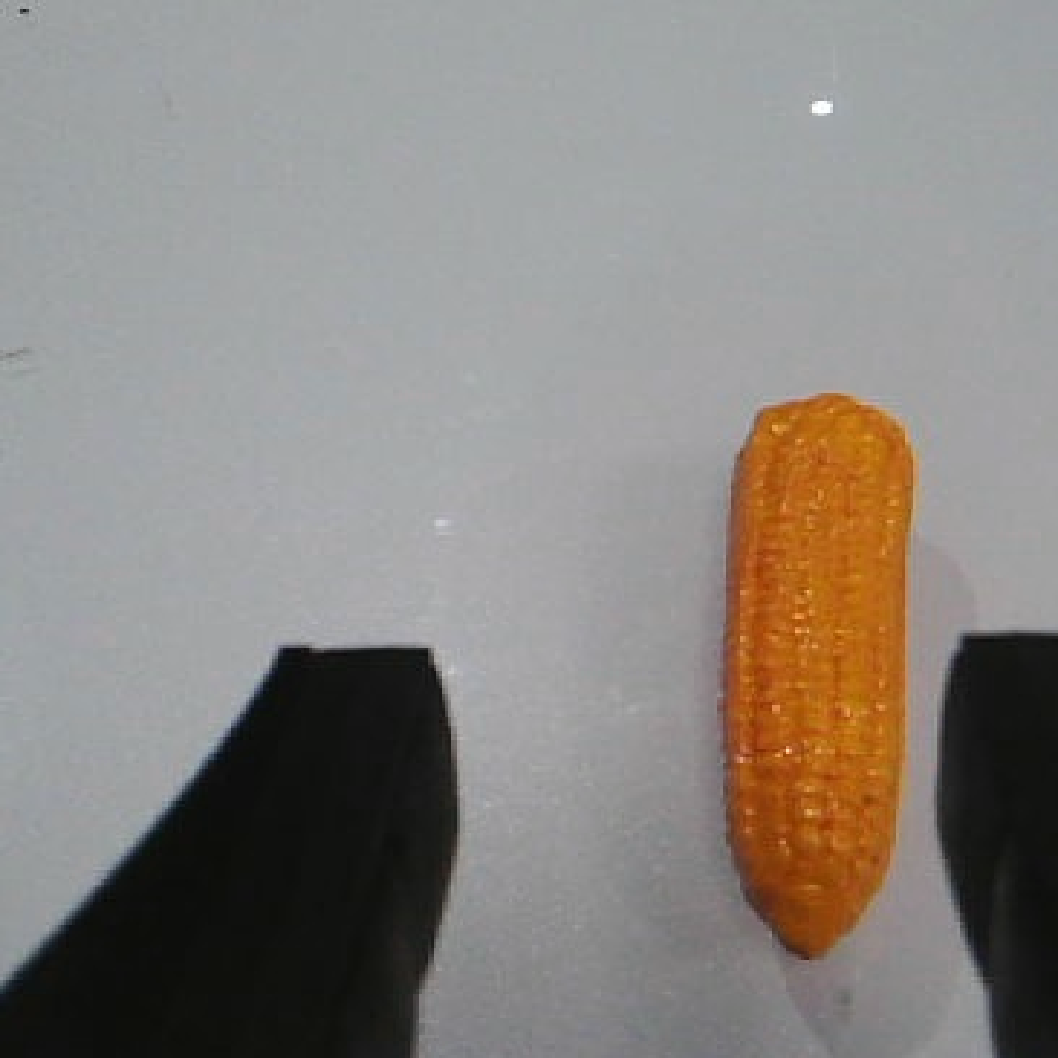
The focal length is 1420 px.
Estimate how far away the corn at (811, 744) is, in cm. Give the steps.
Actual size ≈ 13.4 cm
Edges: (804, 955), (825, 395)
Apparent size = √((825 − 804)² + (955 − 395)²) = 560 px
Depth = focal length × actual size / apparent size = 1420 × 13.4 / 560 = 34.0 cm
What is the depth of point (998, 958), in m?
0.096
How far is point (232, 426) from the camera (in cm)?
43.7
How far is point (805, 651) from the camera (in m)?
0.319
